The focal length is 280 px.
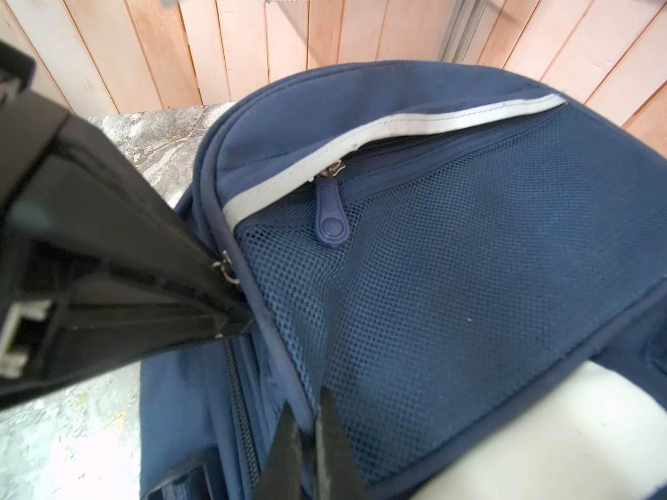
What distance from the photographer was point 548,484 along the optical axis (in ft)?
0.317

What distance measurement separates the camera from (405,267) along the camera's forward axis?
11.4 cm

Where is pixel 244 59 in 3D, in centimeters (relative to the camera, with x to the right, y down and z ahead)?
(-14.5, -28.6, 43.1)

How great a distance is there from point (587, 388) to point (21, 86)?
7.91 inches

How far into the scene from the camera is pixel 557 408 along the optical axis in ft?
0.351

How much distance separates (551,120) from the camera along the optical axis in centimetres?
17.7

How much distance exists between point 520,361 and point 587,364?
31mm

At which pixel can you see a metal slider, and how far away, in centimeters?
(227, 270), 8.9 centimeters

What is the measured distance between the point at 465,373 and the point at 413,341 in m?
0.020

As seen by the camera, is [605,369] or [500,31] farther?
[500,31]

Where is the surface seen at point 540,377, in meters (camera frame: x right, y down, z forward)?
(0.071, 0.042, 0.107)

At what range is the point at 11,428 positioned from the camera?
169 millimetres

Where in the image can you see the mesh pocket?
(465,281)

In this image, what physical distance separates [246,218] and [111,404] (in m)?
0.190

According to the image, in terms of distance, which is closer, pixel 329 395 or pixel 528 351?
pixel 329 395

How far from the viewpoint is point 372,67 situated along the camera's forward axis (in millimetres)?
146

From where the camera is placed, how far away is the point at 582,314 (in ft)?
0.400

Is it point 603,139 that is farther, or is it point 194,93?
point 194,93

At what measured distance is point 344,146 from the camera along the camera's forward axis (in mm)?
112
